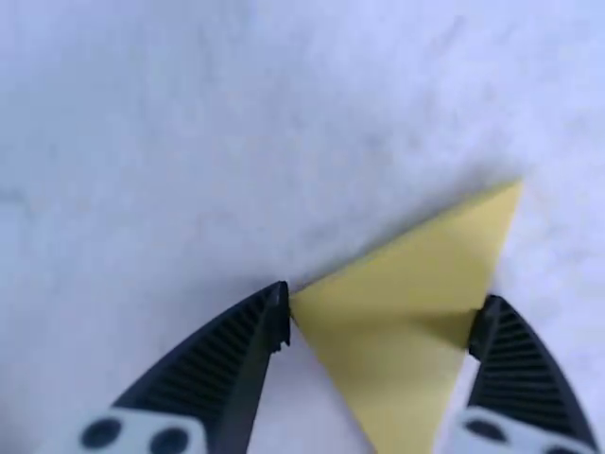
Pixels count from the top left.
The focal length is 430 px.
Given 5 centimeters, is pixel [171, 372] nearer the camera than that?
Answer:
No.
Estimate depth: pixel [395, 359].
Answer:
12.3 centimeters.
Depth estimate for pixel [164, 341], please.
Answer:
13.9 centimeters.
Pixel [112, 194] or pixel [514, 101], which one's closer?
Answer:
Pixel [514, 101].
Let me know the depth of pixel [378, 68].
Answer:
10.9 centimeters.
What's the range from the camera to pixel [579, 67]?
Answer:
10.2 centimeters.
